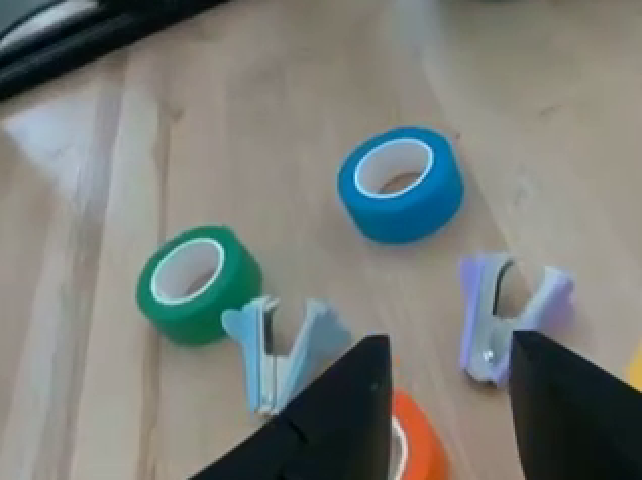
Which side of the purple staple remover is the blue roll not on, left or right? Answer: Right
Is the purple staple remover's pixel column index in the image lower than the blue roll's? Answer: No
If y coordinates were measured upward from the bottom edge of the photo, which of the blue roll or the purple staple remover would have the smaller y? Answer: The purple staple remover
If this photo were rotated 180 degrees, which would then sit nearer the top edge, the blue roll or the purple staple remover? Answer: The purple staple remover
